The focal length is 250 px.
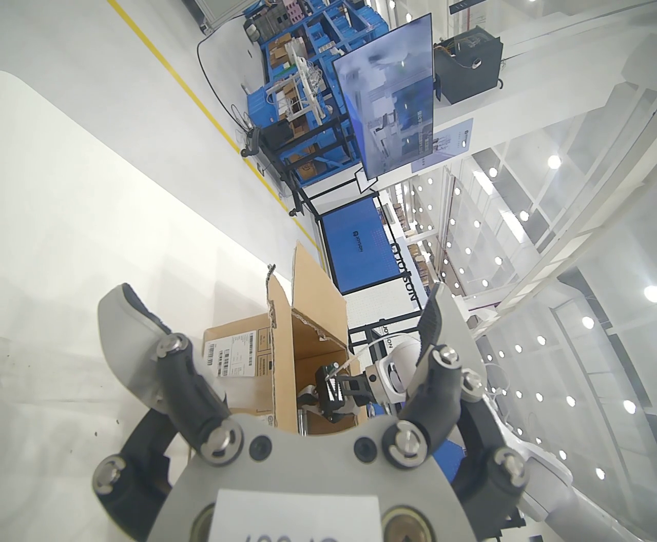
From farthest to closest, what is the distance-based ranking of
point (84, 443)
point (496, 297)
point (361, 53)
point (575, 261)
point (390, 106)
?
point (496, 297), point (575, 261), point (390, 106), point (361, 53), point (84, 443)

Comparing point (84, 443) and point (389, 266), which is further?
point (389, 266)

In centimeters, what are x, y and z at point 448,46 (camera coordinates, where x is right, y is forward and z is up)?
(160.5, 271.4, 271.8)

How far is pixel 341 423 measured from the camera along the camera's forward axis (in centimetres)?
48.0

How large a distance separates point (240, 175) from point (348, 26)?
10.770ft

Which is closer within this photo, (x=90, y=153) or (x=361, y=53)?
(x=90, y=153)

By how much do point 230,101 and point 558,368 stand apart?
698.6 cm

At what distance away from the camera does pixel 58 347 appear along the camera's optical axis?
0.225 metres

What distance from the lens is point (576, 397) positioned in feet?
13.643

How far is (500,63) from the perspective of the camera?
2.632 m

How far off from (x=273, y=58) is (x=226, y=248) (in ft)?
16.391

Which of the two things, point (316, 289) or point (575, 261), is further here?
point (575, 261)

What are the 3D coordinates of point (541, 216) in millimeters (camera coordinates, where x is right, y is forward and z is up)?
(3931, 4027, 1012)

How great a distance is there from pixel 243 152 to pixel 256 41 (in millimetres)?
3567

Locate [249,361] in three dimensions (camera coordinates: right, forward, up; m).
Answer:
(-0.087, 0.327, -0.115)

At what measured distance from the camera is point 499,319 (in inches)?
219.25

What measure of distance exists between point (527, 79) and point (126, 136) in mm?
4197

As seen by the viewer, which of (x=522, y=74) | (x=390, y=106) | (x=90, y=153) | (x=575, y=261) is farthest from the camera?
(x=575, y=261)

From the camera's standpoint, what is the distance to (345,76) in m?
1.979

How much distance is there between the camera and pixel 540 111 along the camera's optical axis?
9.528ft

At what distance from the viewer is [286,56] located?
3.959 metres

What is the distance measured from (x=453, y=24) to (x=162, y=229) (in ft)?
16.914

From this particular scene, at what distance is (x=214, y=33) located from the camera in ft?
8.476
